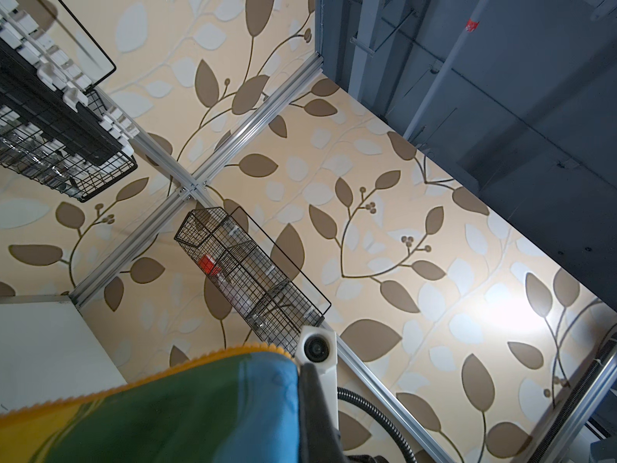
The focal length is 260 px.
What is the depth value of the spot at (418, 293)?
67.7 centimetres

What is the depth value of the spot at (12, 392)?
39.5 centimetres

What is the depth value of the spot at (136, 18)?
39.2 centimetres

